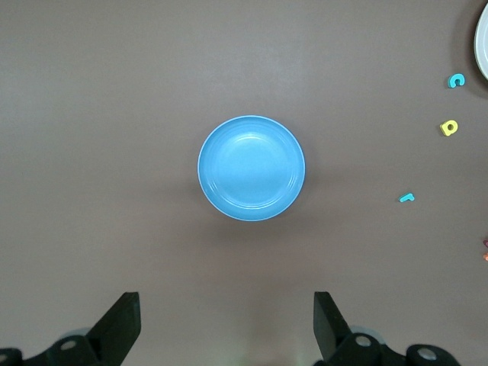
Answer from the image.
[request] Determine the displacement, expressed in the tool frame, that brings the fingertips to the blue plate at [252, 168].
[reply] Right 0.020 metres, then up 0.062 metres, then forward 0.404 metres.
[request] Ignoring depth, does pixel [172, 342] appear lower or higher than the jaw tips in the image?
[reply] Lower.
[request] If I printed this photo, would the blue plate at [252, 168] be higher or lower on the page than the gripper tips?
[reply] Higher.
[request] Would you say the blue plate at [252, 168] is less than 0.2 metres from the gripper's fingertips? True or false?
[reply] False.
